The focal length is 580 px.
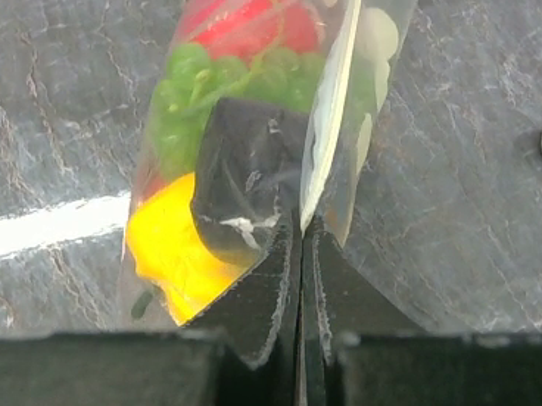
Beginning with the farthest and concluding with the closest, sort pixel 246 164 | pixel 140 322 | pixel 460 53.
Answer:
1. pixel 460 53
2. pixel 140 322
3. pixel 246 164

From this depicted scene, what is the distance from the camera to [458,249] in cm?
41.8

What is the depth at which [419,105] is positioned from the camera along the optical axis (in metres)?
0.446

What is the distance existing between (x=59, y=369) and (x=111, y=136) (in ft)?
1.248

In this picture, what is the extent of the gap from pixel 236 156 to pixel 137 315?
0.658 feet

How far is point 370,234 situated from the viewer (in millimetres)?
410

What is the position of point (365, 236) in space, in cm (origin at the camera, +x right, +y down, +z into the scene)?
(6.8, 2.3, 40.9)

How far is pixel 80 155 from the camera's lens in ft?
1.283

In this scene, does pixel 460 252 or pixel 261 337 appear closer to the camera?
pixel 261 337

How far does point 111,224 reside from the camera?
0.383 meters

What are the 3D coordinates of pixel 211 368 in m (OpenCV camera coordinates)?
(-0.003, 0.010, 0.036)

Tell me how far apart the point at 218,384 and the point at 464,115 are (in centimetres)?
45.0

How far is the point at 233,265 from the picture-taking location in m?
0.200

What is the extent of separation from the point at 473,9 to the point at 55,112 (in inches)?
13.83

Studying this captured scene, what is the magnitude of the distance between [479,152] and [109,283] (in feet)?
0.945

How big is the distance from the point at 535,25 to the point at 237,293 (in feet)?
1.610

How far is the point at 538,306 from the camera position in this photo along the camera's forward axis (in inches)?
16.38

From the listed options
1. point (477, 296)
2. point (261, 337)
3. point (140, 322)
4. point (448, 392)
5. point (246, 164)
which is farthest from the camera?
point (477, 296)

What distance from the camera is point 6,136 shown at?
387 mm

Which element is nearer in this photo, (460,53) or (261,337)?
(261,337)

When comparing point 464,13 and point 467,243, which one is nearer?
point 467,243

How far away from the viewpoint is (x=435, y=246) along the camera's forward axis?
41.6 cm

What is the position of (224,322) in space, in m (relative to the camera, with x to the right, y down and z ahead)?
(-0.006, 0.017, 0.085)
